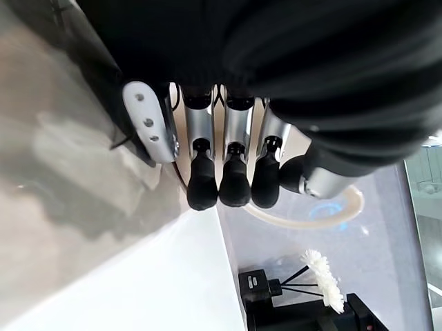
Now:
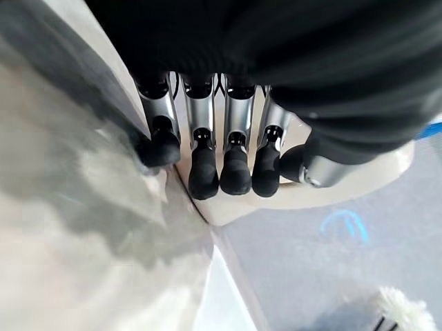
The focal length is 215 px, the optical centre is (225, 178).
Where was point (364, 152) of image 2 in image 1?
on the gripper
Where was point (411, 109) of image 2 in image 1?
on the gripper
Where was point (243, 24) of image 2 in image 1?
on the gripper
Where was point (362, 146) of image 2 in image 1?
on the gripper
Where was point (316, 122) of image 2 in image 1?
on the gripper
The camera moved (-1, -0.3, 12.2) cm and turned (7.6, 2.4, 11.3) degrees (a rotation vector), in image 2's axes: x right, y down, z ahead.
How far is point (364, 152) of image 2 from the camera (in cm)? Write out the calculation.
In image 1: it moves with the camera, so can't triangulate
Estimated depth ≈ 7.6 cm
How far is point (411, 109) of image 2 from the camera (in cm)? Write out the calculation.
In image 1: it moves with the camera, so can't triangulate
Estimated depth ≈ 5.5 cm
